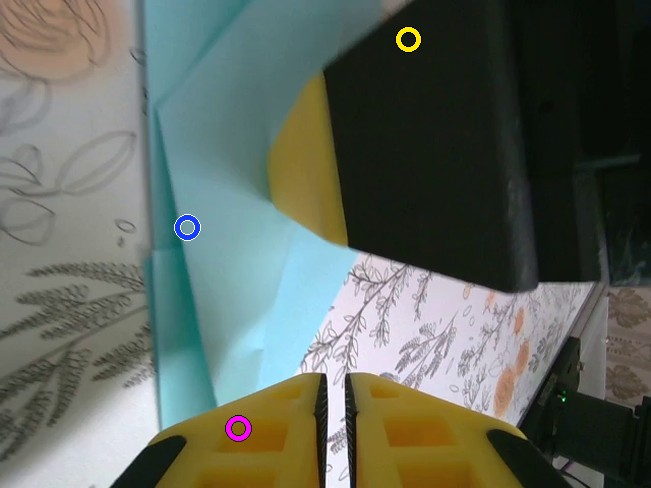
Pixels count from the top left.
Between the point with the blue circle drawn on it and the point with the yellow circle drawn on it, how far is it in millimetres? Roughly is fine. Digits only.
71
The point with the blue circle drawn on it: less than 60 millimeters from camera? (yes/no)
no
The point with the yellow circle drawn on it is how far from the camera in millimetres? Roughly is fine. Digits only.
66
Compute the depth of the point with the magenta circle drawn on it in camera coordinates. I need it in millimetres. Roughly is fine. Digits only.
70
